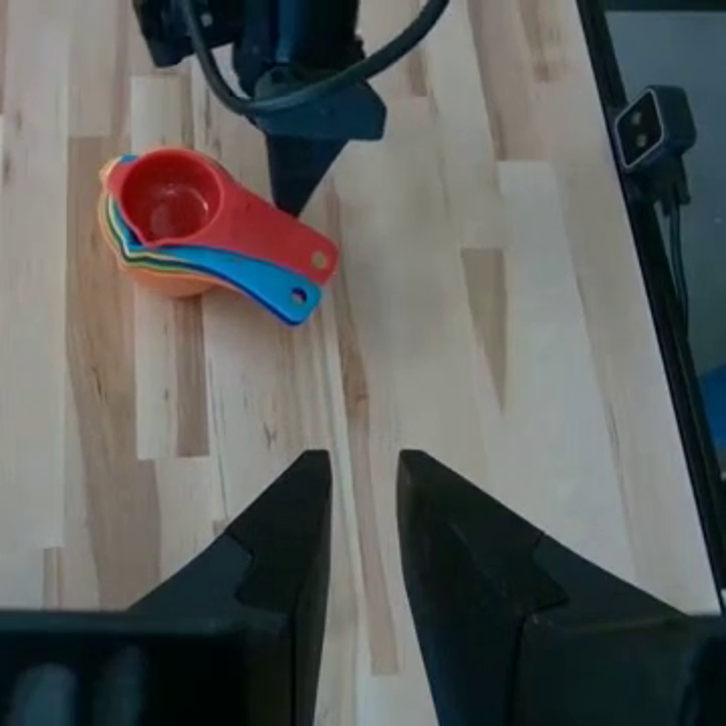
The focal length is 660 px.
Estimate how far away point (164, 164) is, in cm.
39.1
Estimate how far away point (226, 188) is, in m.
0.382
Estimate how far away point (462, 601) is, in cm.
7.4
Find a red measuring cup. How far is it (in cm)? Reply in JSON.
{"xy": [188, 208], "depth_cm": 40.0}
